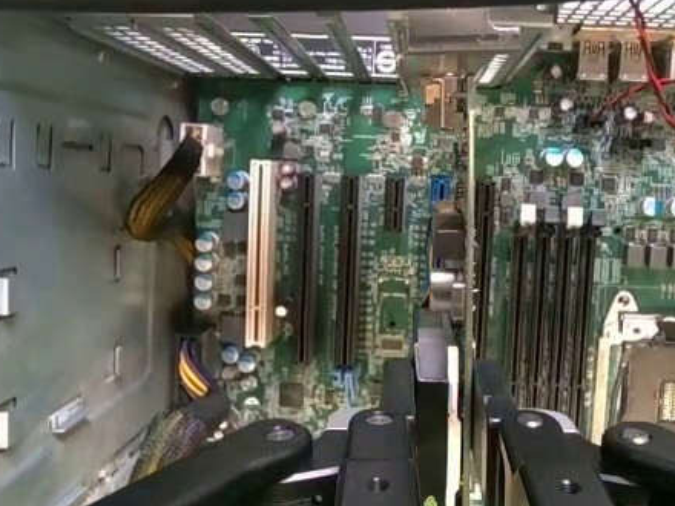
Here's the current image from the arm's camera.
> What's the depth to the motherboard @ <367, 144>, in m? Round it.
I'd say 0.28 m.
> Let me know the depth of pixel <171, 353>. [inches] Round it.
The camera is 12 in from pixel <171, 353>.
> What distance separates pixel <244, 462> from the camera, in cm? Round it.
About 10 cm from the camera.
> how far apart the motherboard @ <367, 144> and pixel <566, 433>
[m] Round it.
0.19 m
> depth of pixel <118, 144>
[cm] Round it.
Depth: 24 cm.
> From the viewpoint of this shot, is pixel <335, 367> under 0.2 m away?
no
